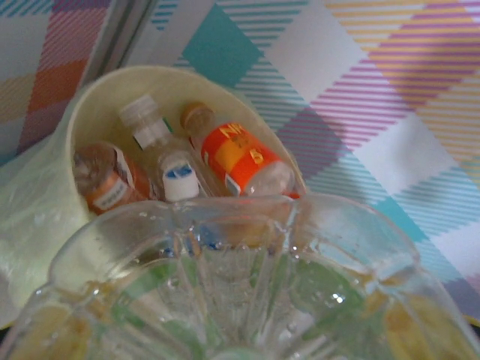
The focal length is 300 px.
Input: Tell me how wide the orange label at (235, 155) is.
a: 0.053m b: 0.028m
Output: a
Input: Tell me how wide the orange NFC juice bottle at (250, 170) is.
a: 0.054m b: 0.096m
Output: a
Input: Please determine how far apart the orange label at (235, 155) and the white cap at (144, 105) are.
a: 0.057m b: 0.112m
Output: b
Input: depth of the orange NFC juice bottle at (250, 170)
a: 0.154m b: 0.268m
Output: b
